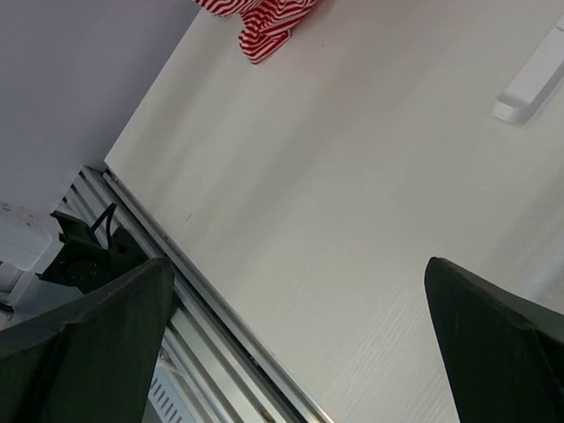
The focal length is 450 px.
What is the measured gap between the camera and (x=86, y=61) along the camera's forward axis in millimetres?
765

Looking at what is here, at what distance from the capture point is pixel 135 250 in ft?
2.194

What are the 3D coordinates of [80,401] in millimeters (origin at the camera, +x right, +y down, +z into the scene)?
(-40, 38, 89)

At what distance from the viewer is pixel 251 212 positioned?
57.2 centimetres

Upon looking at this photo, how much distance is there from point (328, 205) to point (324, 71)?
186mm

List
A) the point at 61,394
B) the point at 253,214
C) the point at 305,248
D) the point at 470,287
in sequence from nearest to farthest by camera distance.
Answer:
the point at 61,394, the point at 470,287, the point at 305,248, the point at 253,214

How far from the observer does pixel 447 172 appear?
435 mm

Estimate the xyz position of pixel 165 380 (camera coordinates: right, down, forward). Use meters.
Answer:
(-0.147, 0.213, 0.570)

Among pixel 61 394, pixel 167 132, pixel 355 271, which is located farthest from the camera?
pixel 167 132

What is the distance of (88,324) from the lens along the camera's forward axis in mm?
92

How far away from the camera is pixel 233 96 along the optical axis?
0.662 m

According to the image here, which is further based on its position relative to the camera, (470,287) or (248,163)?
(248,163)

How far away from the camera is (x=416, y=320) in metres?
0.411

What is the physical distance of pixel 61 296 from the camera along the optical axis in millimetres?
771

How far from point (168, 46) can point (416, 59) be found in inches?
20.38

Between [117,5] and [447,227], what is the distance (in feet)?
2.139

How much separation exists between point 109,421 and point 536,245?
37.0 cm

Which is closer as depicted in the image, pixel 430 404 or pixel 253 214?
pixel 430 404

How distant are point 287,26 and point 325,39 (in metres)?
0.058

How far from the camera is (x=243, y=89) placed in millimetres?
653

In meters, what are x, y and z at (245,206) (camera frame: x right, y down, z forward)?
(-0.047, -0.007, 0.581)

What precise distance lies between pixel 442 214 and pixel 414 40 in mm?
216
